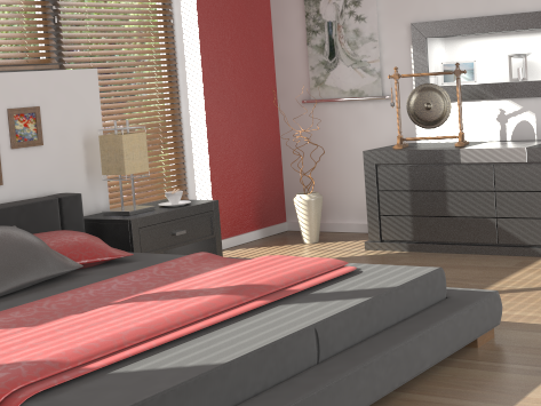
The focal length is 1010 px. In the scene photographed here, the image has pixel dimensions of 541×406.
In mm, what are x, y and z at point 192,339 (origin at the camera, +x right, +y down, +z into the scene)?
(-235, 415, 3142)

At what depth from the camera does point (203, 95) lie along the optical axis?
21.2 ft

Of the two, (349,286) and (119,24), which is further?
(119,24)

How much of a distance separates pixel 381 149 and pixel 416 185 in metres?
0.36

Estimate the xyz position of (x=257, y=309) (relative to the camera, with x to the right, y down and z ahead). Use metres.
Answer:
(-0.04, 0.36, 3.47)

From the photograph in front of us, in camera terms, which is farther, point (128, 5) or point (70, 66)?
point (128, 5)

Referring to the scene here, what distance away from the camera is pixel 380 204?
6097mm

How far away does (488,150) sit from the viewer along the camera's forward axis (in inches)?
221

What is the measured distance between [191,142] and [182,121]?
0.49ft

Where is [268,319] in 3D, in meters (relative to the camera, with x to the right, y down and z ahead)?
(-0.01, 0.38, 3.31)

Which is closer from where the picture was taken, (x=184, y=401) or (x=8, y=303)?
(x=184, y=401)

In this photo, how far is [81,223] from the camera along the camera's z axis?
207 inches

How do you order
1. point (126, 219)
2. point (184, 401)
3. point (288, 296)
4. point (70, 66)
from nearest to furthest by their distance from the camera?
point (184, 401), point (288, 296), point (126, 219), point (70, 66)

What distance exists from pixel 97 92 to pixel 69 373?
301cm

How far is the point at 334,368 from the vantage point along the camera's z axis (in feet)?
10.2

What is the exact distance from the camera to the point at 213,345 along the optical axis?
9.97ft

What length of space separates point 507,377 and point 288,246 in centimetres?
316

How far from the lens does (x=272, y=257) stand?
4.13 metres

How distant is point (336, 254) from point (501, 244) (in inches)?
39.6

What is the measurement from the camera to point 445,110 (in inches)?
237

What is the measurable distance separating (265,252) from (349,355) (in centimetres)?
316

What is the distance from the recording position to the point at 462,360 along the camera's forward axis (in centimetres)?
373

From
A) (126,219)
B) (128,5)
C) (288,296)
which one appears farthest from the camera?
(128,5)
